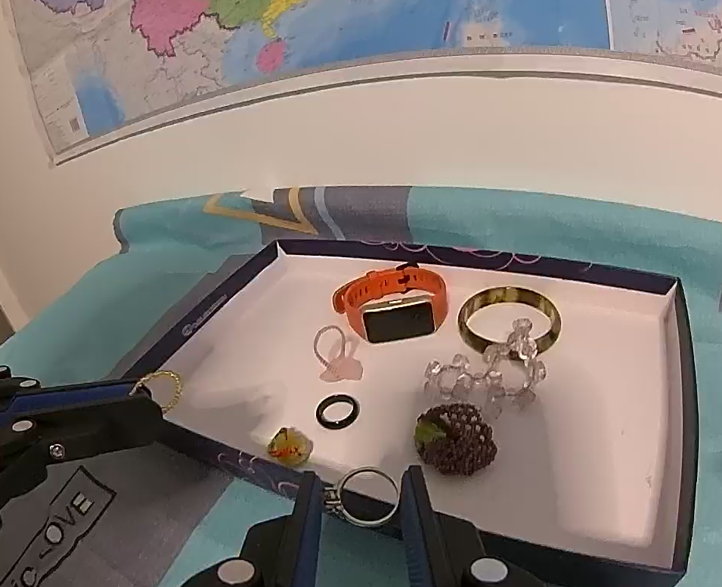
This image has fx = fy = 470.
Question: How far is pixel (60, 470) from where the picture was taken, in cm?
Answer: 23.6 cm

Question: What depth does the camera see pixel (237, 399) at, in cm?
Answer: 26.1 cm

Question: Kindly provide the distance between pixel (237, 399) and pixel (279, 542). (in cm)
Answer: 18.5 cm

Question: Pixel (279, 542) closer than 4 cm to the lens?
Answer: no

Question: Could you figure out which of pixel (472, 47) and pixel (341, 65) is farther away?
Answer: pixel (341, 65)

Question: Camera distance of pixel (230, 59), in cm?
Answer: 39.7 cm

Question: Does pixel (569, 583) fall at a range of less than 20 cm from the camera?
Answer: yes

